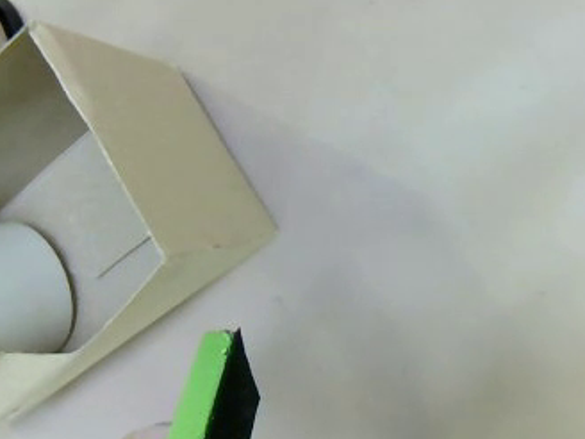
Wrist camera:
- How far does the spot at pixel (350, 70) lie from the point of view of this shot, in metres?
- Approximately 0.242 m.
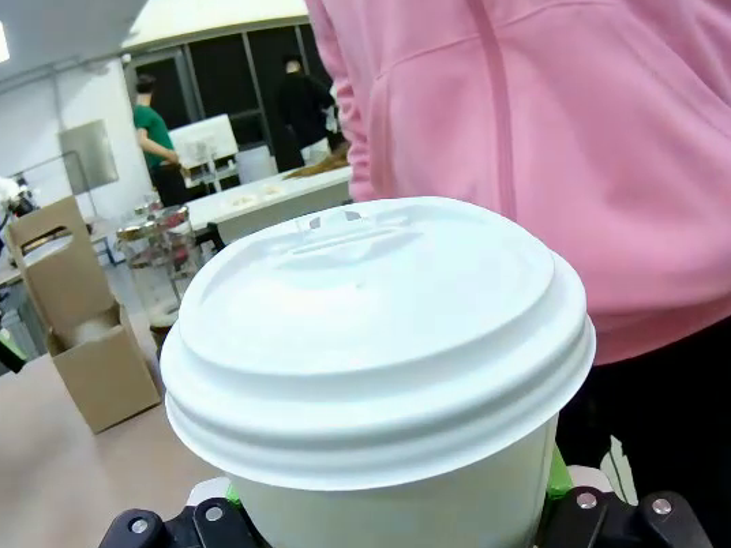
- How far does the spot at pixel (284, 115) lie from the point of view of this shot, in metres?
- Approximately 4.557 m.
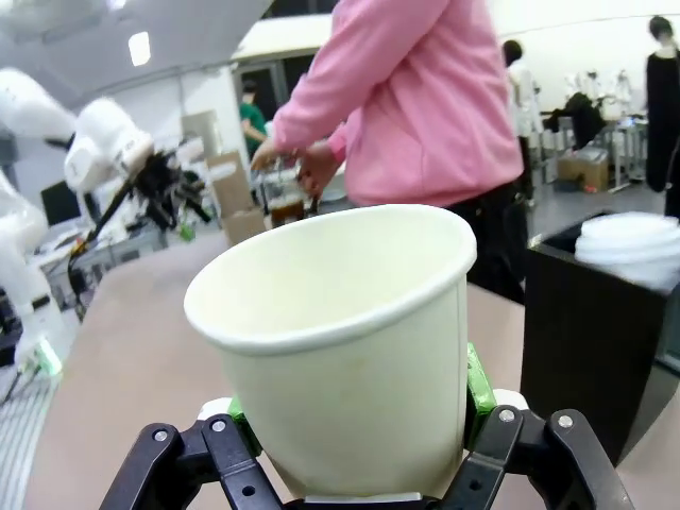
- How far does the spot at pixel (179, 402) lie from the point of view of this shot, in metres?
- Approximately 0.387 m.
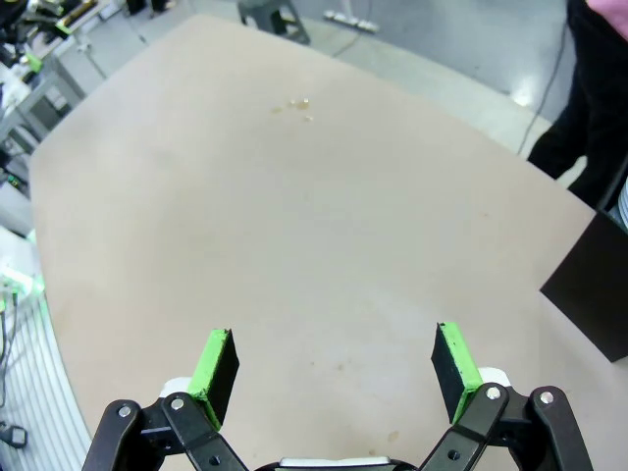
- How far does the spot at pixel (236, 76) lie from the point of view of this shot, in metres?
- Approximately 0.573 m.
